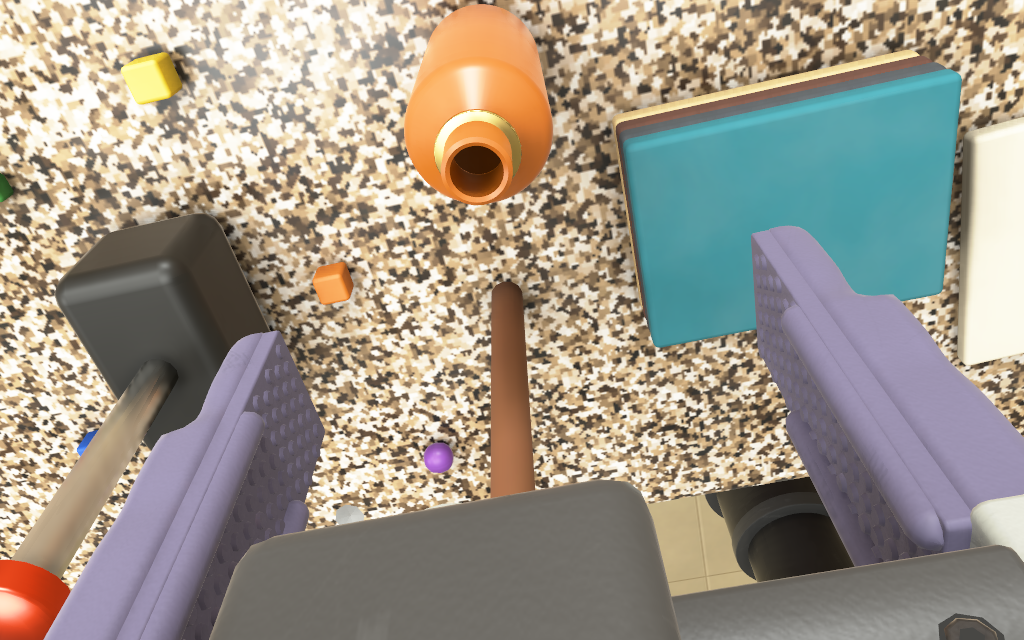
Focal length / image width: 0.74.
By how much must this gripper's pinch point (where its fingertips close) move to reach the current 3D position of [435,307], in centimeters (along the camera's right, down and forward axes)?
(-4.1, -1.0, 23.0)

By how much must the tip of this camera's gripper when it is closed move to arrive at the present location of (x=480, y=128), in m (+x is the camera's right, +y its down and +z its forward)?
(-0.011, -0.059, 0.059)

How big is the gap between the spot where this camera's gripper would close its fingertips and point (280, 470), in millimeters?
54

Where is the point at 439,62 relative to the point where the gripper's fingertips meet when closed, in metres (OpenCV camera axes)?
(-0.025, -0.085, 0.081)

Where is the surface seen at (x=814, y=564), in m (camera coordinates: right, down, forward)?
(0.278, 0.225, 0.701)

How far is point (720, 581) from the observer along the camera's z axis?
189.6cm

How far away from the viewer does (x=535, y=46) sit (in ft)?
1.00

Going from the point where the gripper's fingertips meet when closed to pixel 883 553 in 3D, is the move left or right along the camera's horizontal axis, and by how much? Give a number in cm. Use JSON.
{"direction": "right", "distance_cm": 4.9}

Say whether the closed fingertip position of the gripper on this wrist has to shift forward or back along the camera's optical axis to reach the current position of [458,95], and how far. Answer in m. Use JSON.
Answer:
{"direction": "forward", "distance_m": 0.070}

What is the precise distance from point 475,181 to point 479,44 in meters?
0.05

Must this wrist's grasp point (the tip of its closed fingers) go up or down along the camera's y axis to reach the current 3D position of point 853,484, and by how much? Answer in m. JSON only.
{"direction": "down", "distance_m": 0.020}

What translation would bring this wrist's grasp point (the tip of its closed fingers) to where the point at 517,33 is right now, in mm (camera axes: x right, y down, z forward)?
(0, -110, 124)

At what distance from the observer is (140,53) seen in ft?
1.05

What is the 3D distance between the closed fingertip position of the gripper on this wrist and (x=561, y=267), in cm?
22.3

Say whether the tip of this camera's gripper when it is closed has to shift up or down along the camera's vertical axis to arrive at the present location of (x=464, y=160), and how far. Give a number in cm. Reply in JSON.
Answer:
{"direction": "up", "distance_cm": 6.3}

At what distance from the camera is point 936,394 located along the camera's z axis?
9.8 cm

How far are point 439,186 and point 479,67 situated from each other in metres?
0.04

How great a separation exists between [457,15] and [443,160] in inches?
4.40

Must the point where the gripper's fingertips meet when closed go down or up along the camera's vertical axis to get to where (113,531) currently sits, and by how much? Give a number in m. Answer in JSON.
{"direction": "down", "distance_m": 0.027}

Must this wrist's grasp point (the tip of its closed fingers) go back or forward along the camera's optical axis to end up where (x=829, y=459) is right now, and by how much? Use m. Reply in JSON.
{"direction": "back", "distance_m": 0.038}
